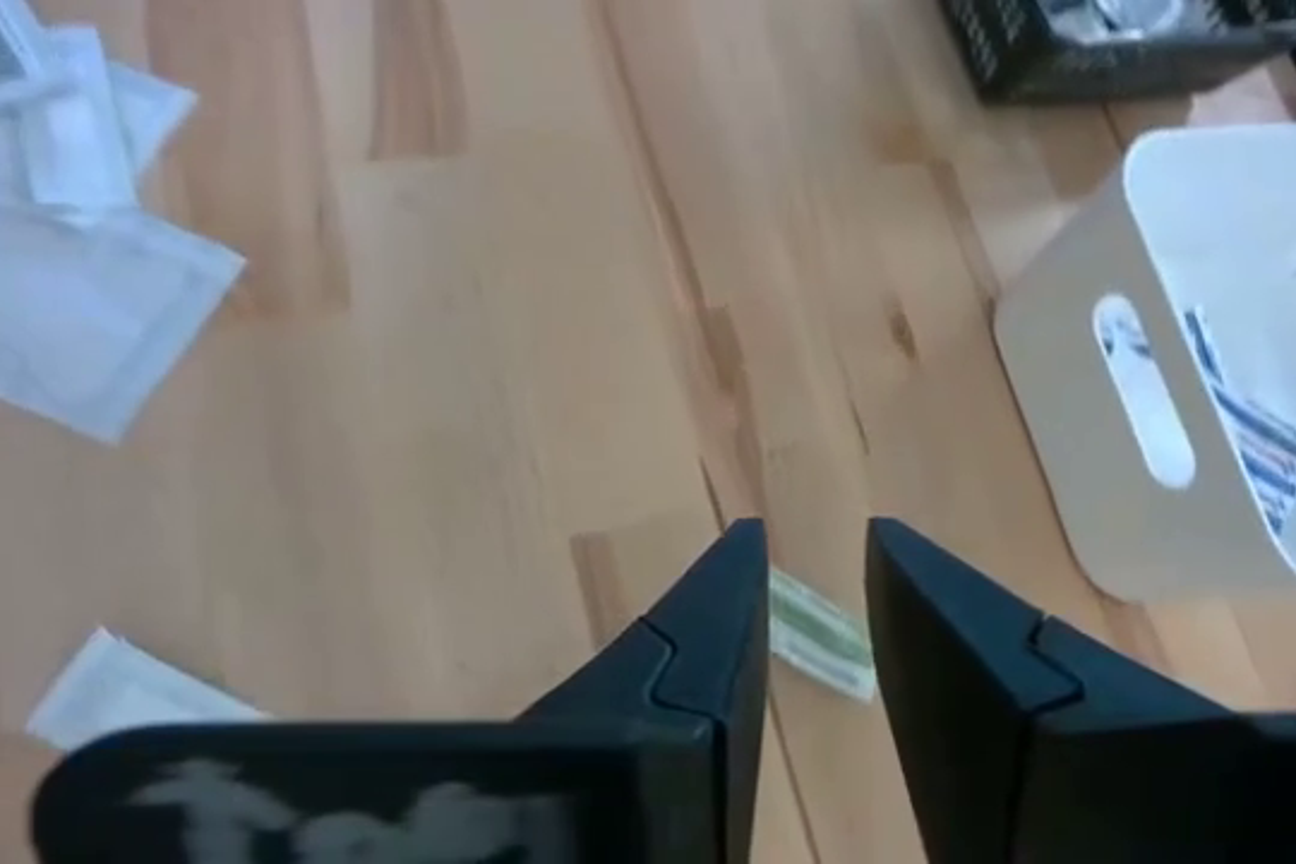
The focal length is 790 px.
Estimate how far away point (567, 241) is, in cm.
25.0
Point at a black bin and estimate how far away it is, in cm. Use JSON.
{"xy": [1033, 63], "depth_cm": 28.7}
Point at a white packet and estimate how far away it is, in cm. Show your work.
Pixel: (109, 289)
Opposite edges: (44, 417), (130, 211)
Size in pixels = sqrt((130 - 44)^2 + (417 - 211)^2) = 223 px
Real size: about 6.0 cm
Distance = focal length * real size / size in pixels = 790 * 6.0 / 223 = 21.3 cm
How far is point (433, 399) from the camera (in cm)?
22.3
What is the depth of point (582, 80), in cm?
27.1
